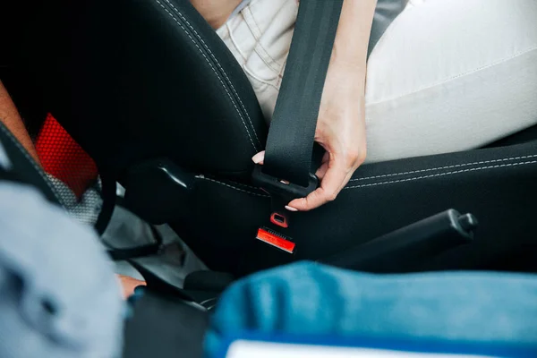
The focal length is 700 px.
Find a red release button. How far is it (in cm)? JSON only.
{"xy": [276, 241], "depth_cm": 64.5}
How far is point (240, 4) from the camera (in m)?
0.605
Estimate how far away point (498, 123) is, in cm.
61.7
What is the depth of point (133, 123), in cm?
61.3
